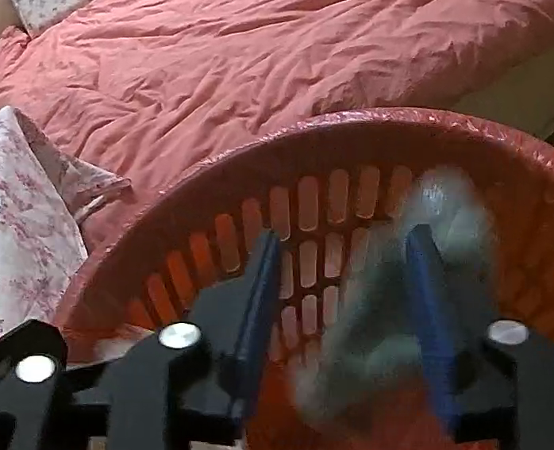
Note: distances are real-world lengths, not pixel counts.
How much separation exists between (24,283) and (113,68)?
3.434ft

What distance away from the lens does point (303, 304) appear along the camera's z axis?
34.5cm

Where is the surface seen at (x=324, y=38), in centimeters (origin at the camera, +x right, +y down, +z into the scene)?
(8.3, -33.9, 84.6)

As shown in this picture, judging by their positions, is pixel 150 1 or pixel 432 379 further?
pixel 150 1

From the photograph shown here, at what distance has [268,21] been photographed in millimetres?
1048

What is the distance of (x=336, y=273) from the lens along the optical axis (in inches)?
13.02

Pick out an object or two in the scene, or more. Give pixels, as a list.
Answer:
- fuzzy grey-green cloth (386, 317)

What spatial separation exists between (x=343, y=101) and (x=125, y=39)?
3.062ft

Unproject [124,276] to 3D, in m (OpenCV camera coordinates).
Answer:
(-0.085, 0.031, 0.263)

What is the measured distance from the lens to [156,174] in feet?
2.381

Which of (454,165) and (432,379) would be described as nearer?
(432,379)

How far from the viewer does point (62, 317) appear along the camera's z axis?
234 mm

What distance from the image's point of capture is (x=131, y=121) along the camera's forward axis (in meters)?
0.884

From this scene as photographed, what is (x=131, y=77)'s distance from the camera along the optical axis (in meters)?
1.090

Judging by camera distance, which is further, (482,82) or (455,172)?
(482,82)

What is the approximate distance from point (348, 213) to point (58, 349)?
209 mm

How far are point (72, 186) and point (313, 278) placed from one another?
44.1 centimetres

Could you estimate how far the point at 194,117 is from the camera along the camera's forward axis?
813 millimetres
